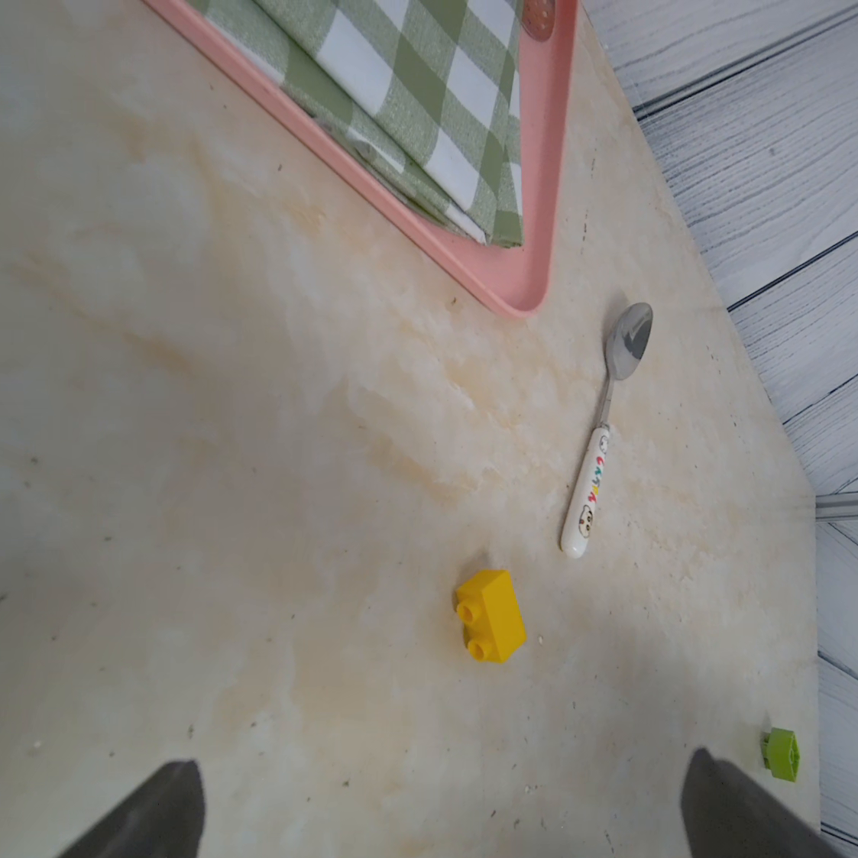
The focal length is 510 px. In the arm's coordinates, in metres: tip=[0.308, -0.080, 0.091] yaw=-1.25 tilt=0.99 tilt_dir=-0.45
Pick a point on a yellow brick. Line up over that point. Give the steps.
Yellow brick: at (493, 616)
Going straight down, the gripper lands at: (234, 706)
Offset right in the picture ≈ 0.101 m
Offset up in the picture ≈ 0.019 m
Picture right, in the arm's axes = (cos(yaw), sin(yaw)) = (cos(-1.25), sin(-1.25)) = (0.315, -0.949)
Picture up, in the arm's axes = (-sin(yaw), cos(yaw)) = (0.949, 0.315)
Move = offset right × picture right + offset up × picture up = 0.101 × (0.315, -0.949) + 0.019 × (0.949, 0.315) = (0.050, -0.090) m
Target = tip + move = (0.308, -0.080) + (0.050, -0.090) = (0.358, -0.170) m
Length of the move = √(0.050² + (-0.090)²) = 0.103 m
Already lined up (within 0.02 m)? 0.103 ≥ 0.02, so no
